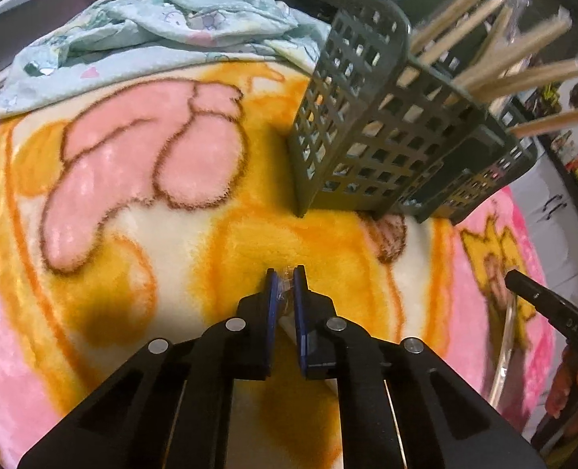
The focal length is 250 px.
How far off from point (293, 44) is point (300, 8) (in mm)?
1045

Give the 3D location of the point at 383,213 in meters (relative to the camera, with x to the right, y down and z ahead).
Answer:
(0.065, -0.014, 0.162)

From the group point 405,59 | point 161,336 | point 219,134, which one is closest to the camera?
point 405,59

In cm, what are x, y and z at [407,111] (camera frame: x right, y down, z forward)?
(5.0, -5.1, 8.6)

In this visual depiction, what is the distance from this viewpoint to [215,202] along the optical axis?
0.433 ft

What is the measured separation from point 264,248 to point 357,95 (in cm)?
8.8

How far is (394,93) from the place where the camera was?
0.08 meters

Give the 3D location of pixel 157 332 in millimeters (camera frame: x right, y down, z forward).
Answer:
(-58, 45, 94)

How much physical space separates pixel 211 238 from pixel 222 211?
0.02 m

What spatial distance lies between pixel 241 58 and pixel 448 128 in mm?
215

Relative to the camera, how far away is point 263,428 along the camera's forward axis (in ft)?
0.29

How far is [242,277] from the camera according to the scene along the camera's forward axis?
12.0 centimetres

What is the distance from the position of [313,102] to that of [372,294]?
0.390 feet

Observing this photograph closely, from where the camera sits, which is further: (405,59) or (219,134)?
(219,134)

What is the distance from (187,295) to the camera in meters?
0.11

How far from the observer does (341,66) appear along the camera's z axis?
98mm

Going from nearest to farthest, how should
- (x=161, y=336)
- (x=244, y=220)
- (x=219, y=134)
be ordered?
1. (x=161, y=336)
2. (x=244, y=220)
3. (x=219, y=134)

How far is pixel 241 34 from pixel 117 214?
0.721 feet

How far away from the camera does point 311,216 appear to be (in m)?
0.15

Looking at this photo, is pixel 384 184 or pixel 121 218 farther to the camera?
pixel 384 184

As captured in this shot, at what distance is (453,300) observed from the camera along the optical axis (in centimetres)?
16.2

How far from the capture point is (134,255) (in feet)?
0.34

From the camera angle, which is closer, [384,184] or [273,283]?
[273,283]
